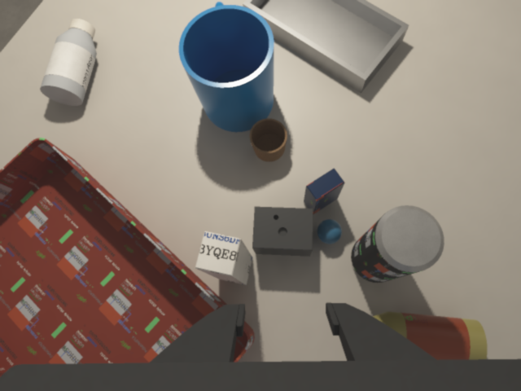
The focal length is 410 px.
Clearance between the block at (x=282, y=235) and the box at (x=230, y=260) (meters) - 0.005 metres
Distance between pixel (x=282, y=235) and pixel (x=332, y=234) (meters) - 0.056 metres
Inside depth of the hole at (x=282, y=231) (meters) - 0.004 metres
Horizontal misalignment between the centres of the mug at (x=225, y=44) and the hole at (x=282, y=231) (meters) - 0.184 metres
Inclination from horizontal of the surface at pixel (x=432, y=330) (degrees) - 24°
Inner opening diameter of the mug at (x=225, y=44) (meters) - 0.086 metres
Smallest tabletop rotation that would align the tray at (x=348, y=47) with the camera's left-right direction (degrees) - 38°
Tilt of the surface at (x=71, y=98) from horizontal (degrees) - 90°
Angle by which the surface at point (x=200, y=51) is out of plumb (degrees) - 2°
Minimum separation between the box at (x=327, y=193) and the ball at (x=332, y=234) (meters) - 0.014 metres
